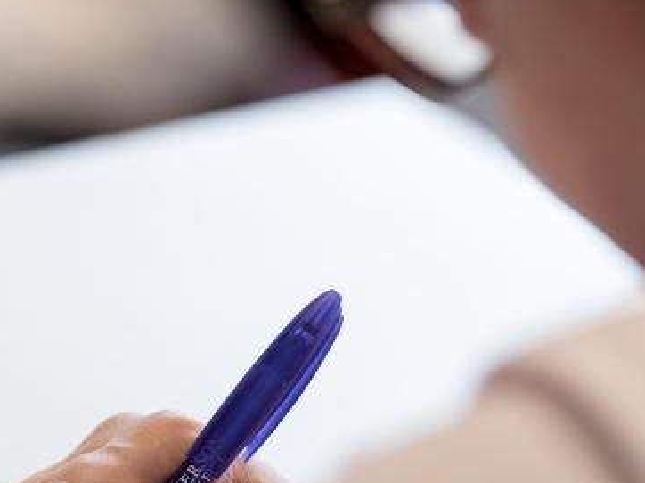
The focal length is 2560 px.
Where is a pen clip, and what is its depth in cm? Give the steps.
Position in the image: (294, 389)
Edge pixels: (246, 458), (341, 314)
Size in the image = √((341 − 246)² + (458 − 314)²) = 173 px
Real size ≈ 4.4 cm
Distance = focal length × real size ÷ size in the image = 2560 × 4.4 ÷ 173 = 65.1 cm
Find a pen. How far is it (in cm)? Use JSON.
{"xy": [234, 426], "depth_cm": 63.4}
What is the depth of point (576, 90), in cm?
50.1
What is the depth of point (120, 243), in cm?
83.9
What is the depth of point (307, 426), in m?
0.771
